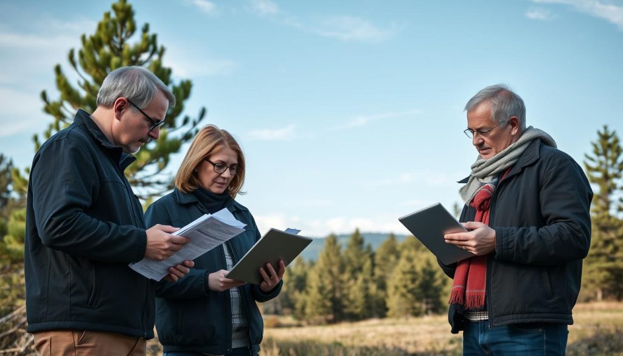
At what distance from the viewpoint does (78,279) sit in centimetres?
247

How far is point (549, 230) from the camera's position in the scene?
285 centimetres

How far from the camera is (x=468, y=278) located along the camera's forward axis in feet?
10.2

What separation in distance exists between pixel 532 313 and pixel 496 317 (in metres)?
0.17

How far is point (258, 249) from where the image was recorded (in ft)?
9.96

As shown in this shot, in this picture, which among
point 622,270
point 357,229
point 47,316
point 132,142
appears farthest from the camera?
point 357,229

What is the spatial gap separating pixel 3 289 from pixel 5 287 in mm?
701

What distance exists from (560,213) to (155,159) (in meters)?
11.6

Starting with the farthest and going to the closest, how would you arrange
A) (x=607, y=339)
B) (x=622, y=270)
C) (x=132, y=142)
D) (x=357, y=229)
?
(x=357, y=229) > (x=622, y=270) > (x=607, y=339) > (x=132, y=142)

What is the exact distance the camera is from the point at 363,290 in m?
49.7

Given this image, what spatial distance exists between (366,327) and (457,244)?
1255 inches

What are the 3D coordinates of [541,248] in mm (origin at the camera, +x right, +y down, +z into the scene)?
(1081, 331, 2814)

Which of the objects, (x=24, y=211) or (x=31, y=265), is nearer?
(x=31, y=265)

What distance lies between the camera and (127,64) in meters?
13.5

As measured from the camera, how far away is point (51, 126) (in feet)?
43.1

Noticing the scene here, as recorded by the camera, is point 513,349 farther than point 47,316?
Yes

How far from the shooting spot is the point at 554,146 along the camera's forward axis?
3217 mm

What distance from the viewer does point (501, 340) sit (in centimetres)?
293

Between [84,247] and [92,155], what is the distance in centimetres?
44

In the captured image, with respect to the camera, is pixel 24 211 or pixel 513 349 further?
pixel 24 211

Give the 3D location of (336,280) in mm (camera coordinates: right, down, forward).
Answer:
(2181, 9048, 53094)

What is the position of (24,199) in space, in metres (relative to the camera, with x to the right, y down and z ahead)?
(-15.29, 1.13, 31.91)

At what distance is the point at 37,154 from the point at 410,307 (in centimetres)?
4430
